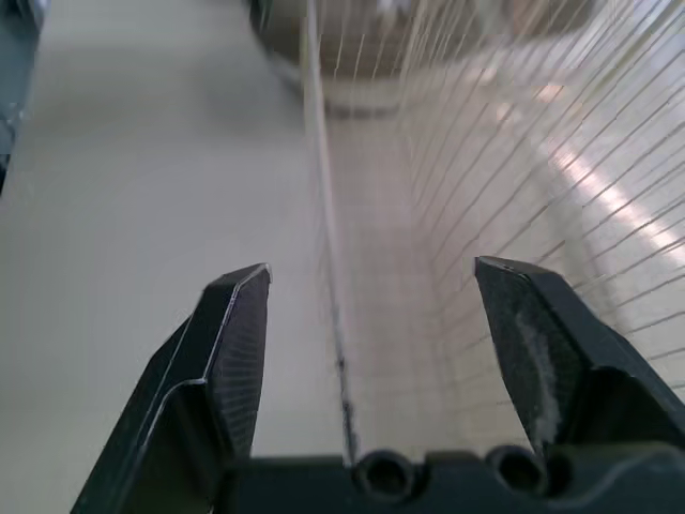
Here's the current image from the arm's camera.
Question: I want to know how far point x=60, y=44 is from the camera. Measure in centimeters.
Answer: I'd estimate 29.4 cm.

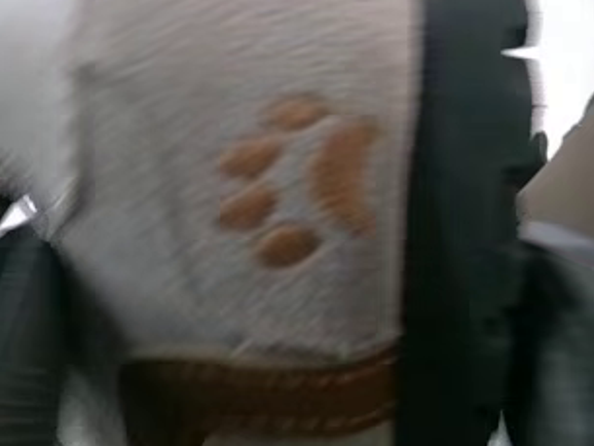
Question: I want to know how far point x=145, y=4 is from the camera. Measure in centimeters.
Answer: I'd estimate 7.7 cm.

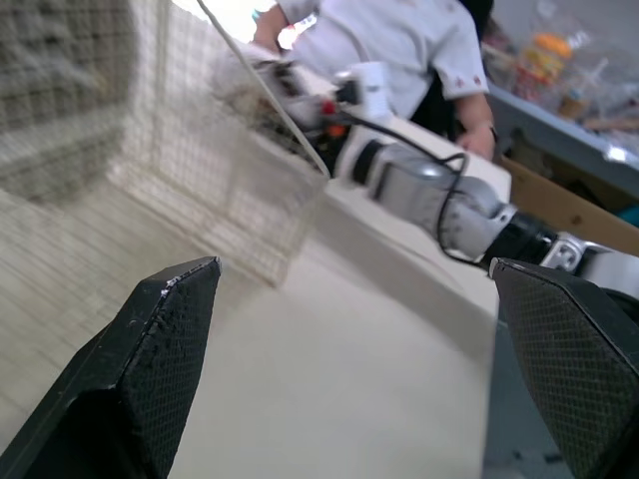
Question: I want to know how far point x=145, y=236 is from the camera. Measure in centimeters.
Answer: I'd estimate 31.4 cm.

